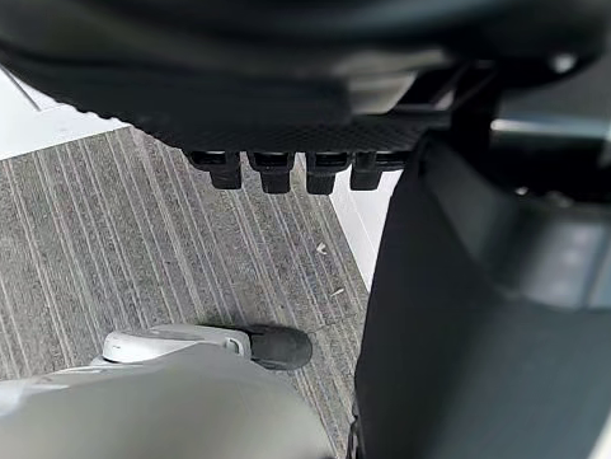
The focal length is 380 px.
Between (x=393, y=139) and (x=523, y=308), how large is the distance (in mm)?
39

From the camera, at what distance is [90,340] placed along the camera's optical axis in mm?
563

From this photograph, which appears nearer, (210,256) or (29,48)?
(29,48)

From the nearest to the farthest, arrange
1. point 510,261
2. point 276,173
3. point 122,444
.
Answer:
point 510,261, point 122,444, point 276,173

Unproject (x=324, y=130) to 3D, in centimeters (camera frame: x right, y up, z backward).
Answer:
(0.4, 1.8, -7.0)

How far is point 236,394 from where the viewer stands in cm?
11.3

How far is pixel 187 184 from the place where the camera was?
0.630m

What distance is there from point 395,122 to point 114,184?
2.108 ft

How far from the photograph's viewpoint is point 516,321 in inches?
1.59

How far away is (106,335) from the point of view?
567 millimetres

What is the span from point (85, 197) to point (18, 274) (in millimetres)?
154

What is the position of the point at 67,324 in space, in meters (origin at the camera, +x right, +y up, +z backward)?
(-0.365, -0.147, -0.563)

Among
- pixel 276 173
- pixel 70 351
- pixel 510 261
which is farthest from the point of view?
pixel 70 351

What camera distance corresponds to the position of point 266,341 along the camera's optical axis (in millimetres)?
580

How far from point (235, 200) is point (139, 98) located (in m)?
0.586

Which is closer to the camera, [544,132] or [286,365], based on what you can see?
[544,132]

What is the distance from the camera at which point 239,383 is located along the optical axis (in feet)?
0.482

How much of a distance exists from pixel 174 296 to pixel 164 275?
1.52 inches

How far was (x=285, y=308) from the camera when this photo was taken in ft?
2.000

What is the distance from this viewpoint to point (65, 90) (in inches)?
2.20

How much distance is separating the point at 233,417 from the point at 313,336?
538mm

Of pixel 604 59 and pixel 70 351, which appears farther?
pixel 70 351

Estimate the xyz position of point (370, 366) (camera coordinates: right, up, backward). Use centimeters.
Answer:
(1.1, -2.3, -6.3)
